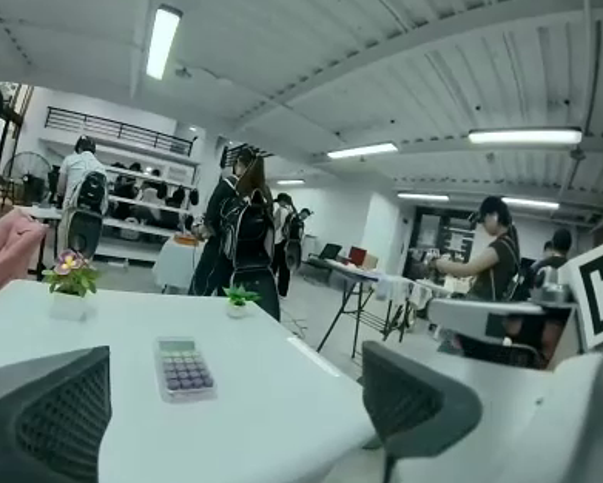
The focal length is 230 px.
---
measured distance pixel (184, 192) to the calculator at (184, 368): 3.71 m
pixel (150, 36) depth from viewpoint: 1.55 m
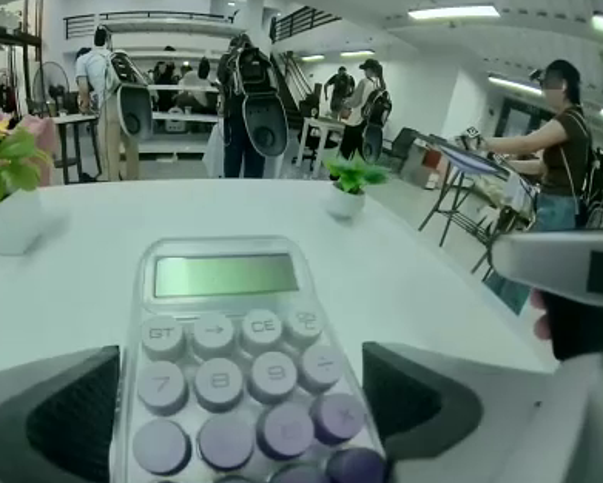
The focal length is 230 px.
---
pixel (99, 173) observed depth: 1.95 m
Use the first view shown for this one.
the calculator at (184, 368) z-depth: 0.35 m
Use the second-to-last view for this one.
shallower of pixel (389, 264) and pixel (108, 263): pixel (108, 263)
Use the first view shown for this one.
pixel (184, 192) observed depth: 3.46 m
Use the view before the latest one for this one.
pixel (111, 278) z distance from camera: 2.23 m
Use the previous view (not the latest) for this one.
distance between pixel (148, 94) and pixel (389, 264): 6.39 m
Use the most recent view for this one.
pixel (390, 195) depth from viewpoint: 3.51 m
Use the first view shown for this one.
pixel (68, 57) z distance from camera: 1.65 m
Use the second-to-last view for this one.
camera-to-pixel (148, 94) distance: 3.01 m
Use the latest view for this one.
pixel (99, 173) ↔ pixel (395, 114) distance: 5.60 m
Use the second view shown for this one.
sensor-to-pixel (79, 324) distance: 0.12 m
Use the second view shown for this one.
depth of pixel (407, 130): 3.98 m
